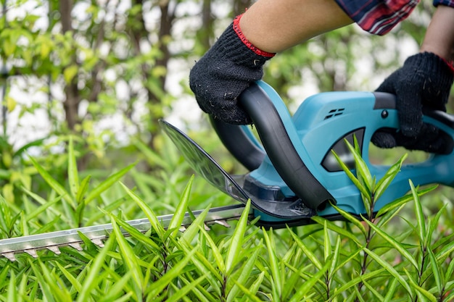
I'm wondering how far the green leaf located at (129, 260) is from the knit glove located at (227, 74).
10.5 inches
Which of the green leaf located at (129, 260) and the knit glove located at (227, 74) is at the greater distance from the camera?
The knit glove
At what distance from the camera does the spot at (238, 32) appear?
33.0 inches
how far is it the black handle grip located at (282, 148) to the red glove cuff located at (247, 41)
5.2 inches
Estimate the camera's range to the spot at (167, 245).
30.8 inches
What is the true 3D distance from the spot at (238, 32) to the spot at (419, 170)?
13.6 inches
